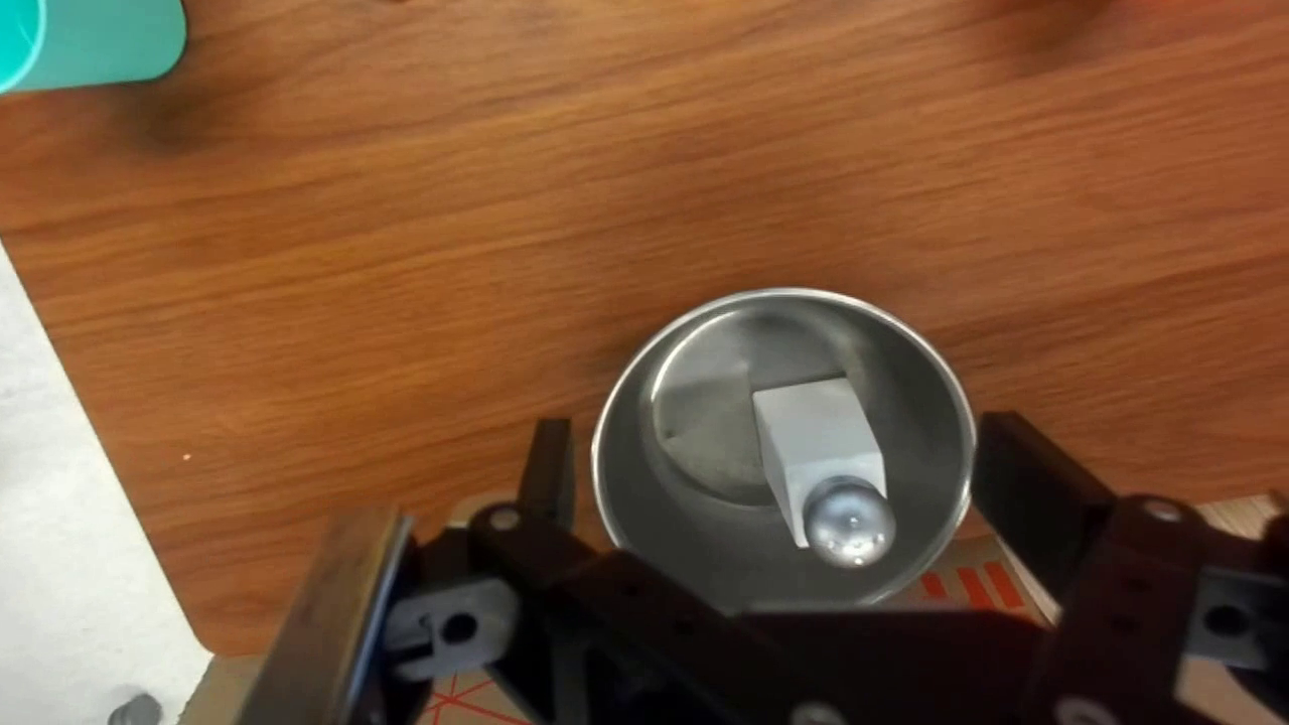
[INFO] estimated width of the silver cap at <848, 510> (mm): 26
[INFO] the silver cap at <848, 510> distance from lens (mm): 213
